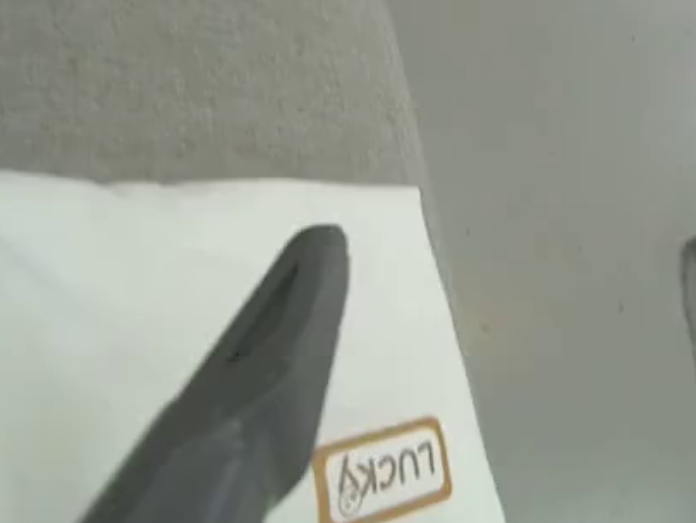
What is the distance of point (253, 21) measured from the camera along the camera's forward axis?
0.255 metres

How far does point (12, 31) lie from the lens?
21.2 centimetres

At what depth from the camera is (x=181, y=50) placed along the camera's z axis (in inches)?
9.37

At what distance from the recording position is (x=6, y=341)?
0.188m

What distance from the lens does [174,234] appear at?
216 millimetres

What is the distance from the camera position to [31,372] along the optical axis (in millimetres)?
188

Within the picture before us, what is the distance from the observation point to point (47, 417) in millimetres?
188

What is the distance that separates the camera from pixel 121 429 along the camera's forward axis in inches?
7.64

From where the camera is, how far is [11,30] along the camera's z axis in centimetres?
21.2
